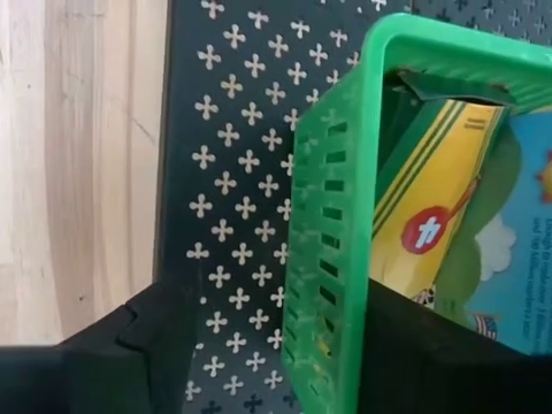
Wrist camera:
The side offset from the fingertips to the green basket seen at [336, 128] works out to 16 millimeters to the right.
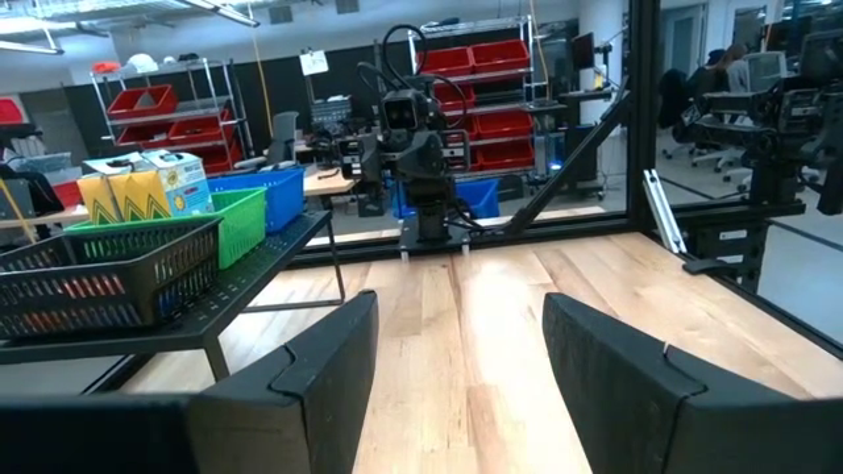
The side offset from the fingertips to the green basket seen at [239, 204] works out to 192 millimeters to the left.
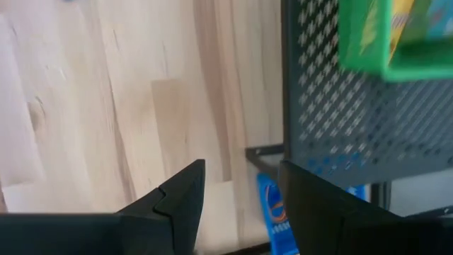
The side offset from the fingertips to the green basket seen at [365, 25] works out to 86 millimeters to the right.
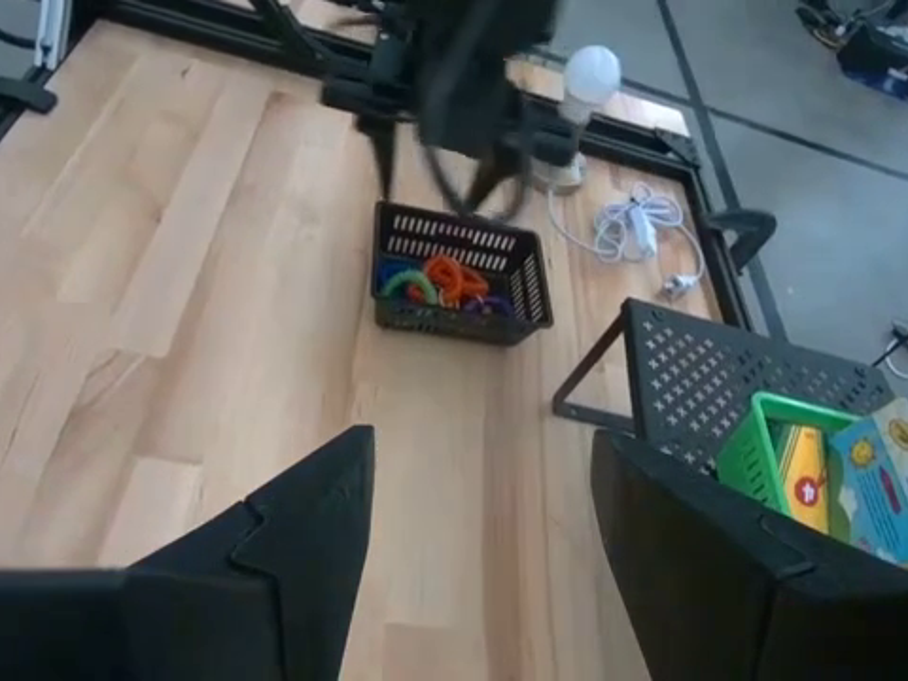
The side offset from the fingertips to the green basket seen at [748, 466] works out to 155 millimeters to the right.
